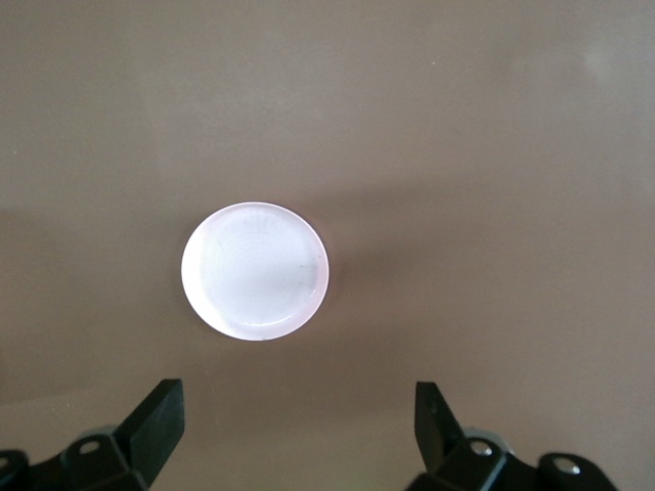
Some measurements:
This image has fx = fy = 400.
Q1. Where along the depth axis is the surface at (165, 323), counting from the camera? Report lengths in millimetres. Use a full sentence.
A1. From the lens, the surface at (165, 323) is about 527 mm away.

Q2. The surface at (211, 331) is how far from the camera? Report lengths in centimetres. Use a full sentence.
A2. The surface at (211, 331) is at a depth of 53.6 cm.

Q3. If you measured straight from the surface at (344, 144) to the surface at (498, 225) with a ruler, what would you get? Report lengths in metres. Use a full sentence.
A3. From the surface at (344, 144) to the surface at (498, 225) it is 0.238 m.

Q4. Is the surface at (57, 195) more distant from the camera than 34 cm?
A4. yes

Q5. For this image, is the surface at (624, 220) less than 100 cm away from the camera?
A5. yes

